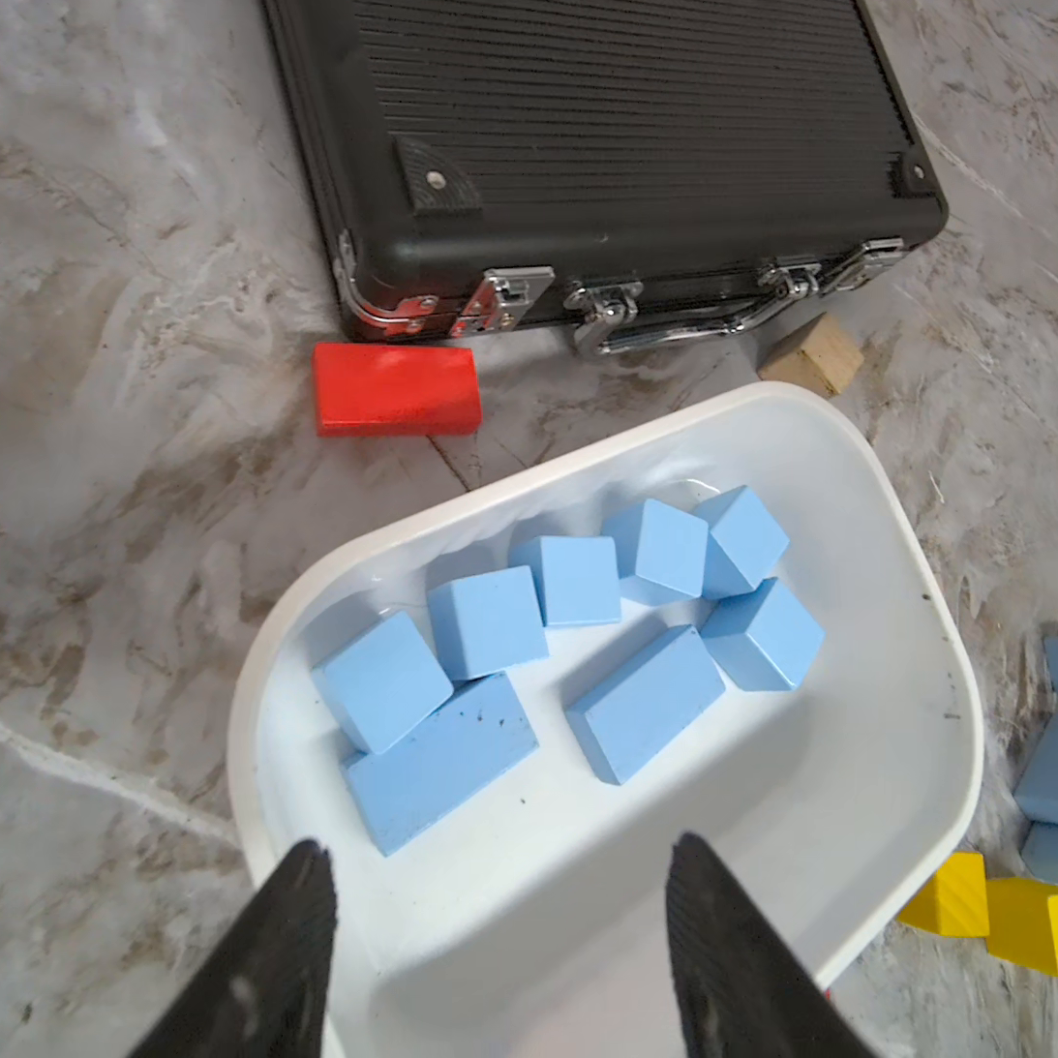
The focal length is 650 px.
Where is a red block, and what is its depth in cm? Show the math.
Position in the image: (388, 390)
Edge pixels: (316, 389), (478, 389)
Size in pixels = 478 - 316 = 162 px
Real size ≈ 6.0 cm
Distance = focal length · real size / size in pixels = 650 · 6.0 / 162 = 24.1 cm
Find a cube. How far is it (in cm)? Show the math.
Position in the image: (762, 636)
Edge pixels: (726, 671), (803, 607)
Size in pixels = √((803 - 726)² + (671 - 607)²) = 100 px
Real size ≈ 4.0 cm
Distance = focal length · real size / size in pixels = 650 · 4.0 / 100 = 26.0 cm
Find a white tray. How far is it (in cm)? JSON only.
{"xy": [498, 947], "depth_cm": 21.8}
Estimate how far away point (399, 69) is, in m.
0.213
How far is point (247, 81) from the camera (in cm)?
26.0
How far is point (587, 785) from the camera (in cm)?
24.4
